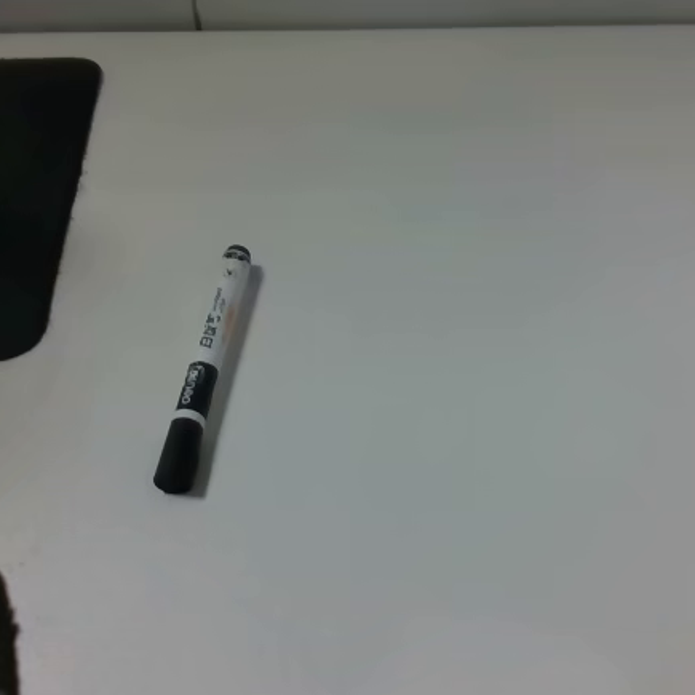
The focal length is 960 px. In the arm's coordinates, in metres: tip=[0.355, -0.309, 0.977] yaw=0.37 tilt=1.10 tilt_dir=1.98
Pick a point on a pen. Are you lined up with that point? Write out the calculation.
Pen: pixel (178, 464)
Spot straight below the gripper: below the picture
Offset right in the picture ≈ -0.094 m
Offset up in the picture ≈ 0.190 m
Picture right, in the arm's axes = (cos(yaw), sin(yaw)) = (cos(0.37), sin(0.37)) = (0.932, 0.362)
Picture up, in the arm's axes = (-sin(yaw), cos(yaw)) = (-0.362, 0.932)
Move = offset right × picture right + offset up × picture up = -0.094 × (0.932, 0.362) + 0.190 × (-0.362, 0.932) = (-0.156, 0.143) m
New position = tip + move = (0.355, -0.309) + (-0.156, 0.143) = (0.199, -0.166) m
Distance to move = √((-0.156)² + 0.143²) = 0.212 m
Lined up (within 0.02 m)? 0.212 ≥ 0.02, so no
